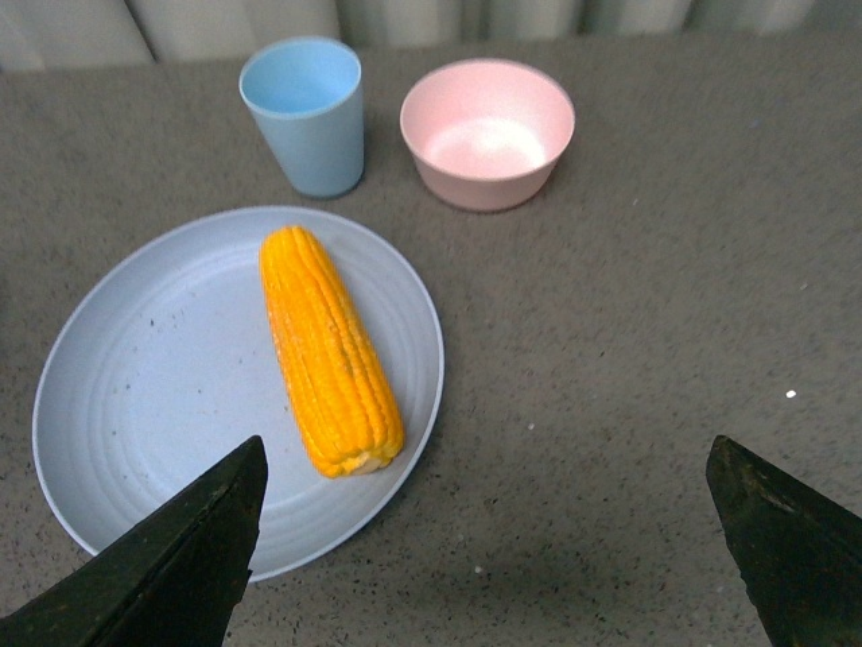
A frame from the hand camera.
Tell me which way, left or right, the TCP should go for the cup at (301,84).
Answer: left
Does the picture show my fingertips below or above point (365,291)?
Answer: below
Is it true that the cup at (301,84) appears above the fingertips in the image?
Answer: yes
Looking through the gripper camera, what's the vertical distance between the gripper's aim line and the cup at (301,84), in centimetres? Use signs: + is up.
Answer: 3.2
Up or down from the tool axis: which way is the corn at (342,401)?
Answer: down
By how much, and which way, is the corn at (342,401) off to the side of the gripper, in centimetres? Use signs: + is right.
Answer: -5.2
